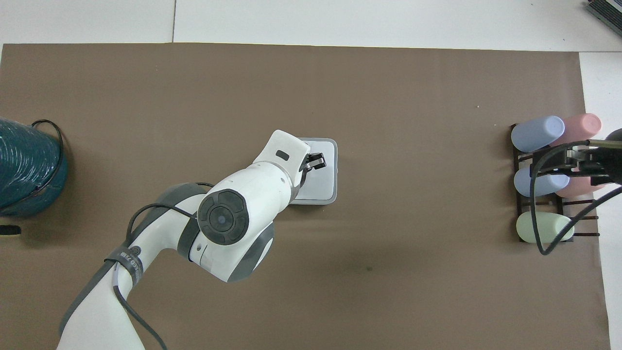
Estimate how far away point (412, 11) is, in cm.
96.0
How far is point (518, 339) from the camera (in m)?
0.828
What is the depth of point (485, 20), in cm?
94.7
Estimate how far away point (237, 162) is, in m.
0.885
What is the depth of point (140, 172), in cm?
87.0
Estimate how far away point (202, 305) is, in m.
0.831
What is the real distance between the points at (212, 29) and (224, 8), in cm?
7.2
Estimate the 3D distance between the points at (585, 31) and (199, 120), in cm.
111.5
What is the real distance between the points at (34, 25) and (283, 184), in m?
0.962
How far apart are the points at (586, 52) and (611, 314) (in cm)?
70.2
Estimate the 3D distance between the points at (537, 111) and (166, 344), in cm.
113.3
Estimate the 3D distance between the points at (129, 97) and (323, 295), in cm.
73.7
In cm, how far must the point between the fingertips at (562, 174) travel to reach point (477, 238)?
38.7
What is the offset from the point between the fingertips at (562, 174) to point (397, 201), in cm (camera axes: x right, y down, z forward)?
-16.0, 6.9, 36.4
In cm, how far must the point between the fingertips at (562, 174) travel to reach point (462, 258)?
40.7
